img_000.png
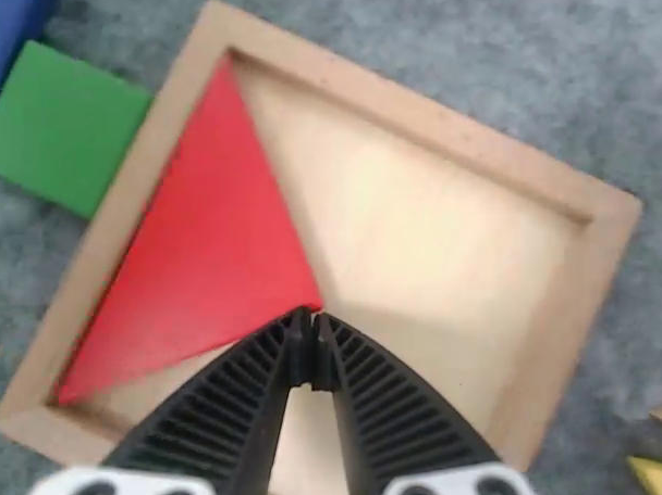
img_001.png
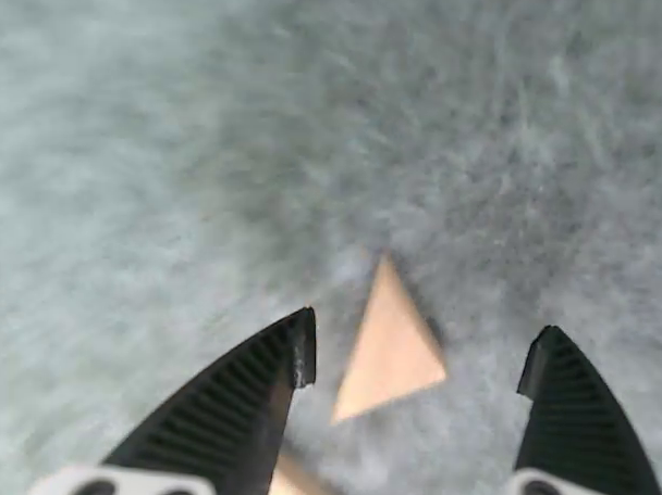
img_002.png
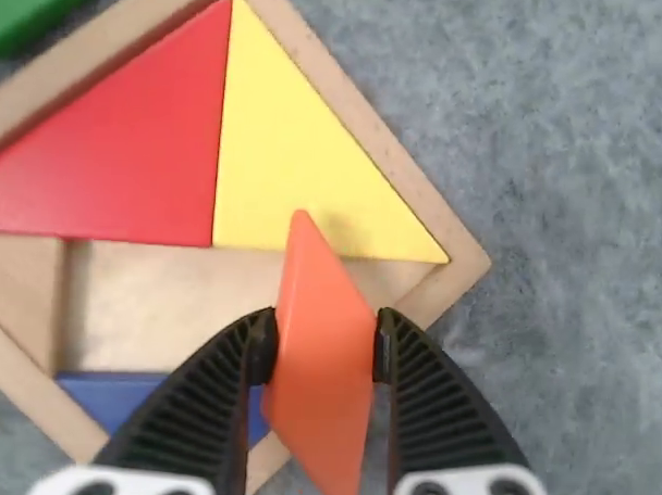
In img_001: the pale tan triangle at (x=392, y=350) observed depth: 5 inches.
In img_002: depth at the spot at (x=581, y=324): 6 inches.
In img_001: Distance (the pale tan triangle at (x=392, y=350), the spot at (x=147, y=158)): 3 inches.
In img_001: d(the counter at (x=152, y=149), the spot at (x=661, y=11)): 5 inches.
